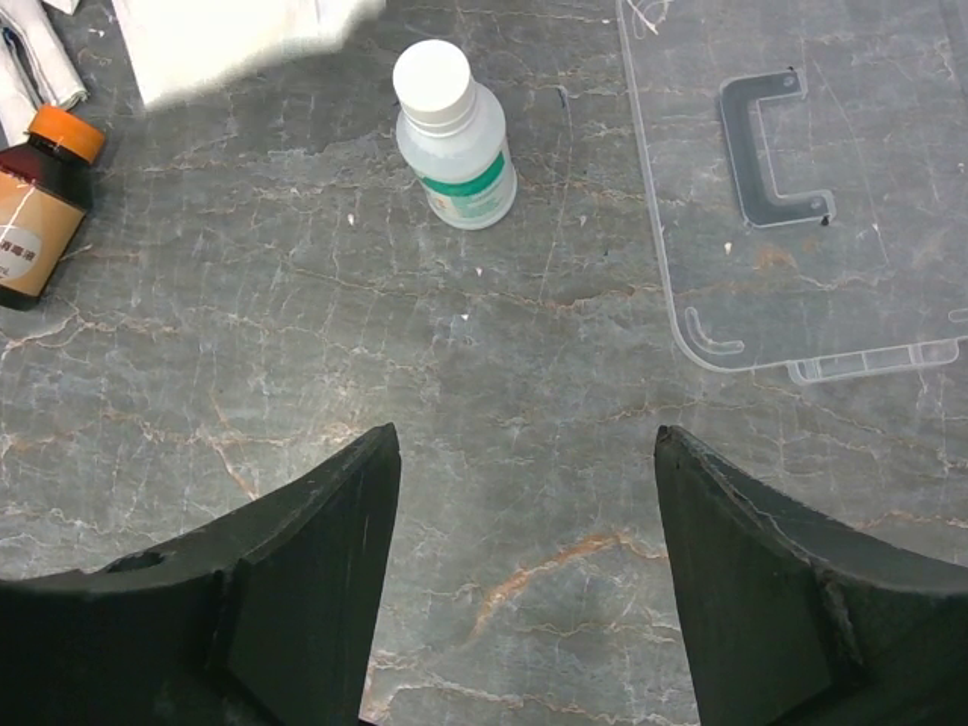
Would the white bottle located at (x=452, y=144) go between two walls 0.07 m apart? Yes.
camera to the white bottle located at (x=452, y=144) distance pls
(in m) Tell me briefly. It's about 0.255 m away.
